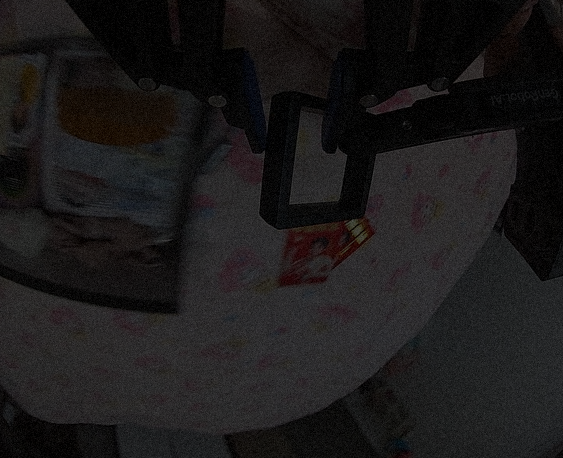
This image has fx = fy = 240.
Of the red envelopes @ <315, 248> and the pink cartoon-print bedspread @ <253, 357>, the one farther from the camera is the pink cartoon-print bedspread.
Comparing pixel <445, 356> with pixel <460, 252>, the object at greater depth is pixel <445, 356>.
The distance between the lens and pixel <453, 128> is 68 millimeters.
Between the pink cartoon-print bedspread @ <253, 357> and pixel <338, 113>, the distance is 541 millimeters.
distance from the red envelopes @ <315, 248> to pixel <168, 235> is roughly 212 millimeters
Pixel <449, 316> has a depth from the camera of 1576 millimeters.
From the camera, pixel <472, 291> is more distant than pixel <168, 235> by 1190 millimeters.
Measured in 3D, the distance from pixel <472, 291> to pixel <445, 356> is 612 millimeters.
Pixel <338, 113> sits 79 millimeters from the camera.
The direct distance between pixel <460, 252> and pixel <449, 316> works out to 1506 millimeters.
